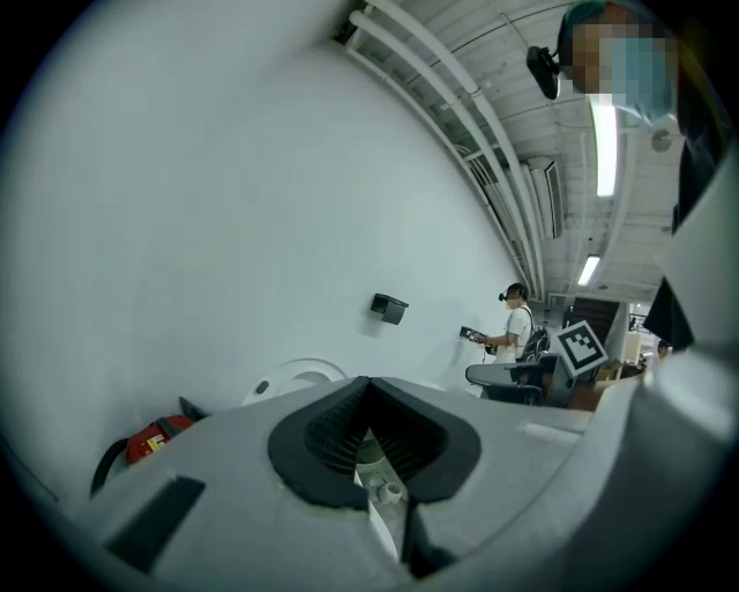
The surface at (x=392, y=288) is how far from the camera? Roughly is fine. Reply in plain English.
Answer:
Roughly 105 centimeters from the viewpoint.
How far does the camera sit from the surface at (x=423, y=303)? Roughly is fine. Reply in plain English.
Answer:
I'd estimate 123 centimeters.
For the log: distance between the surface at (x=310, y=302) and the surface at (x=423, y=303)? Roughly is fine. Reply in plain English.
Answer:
Around 80 centimeters.
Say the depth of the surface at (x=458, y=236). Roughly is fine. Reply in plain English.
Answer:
It's 146 centimeters away.
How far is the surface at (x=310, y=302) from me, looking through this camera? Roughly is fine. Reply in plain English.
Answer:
Close to 78 centimeters.
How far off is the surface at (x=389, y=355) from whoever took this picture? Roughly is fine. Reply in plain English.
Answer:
That's 109 centimeters.
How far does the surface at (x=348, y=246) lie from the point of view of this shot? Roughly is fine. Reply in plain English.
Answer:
It's roughly 86 centimeters from the lens.
